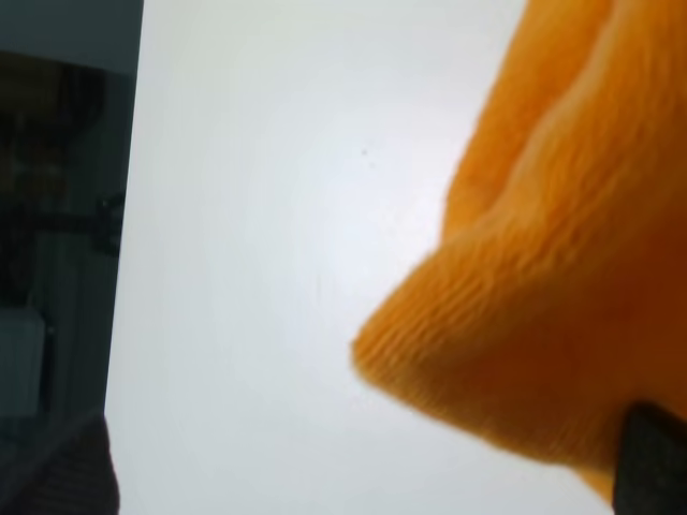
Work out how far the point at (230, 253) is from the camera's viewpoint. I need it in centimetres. 39.9 centimetres
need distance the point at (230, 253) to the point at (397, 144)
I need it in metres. 0.162 metres
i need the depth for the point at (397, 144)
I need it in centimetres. 27.4 centimetres
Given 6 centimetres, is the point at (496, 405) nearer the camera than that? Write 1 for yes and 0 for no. 0
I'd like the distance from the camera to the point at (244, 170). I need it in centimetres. 38.5 centimetres
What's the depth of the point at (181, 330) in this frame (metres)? 0.461 metres
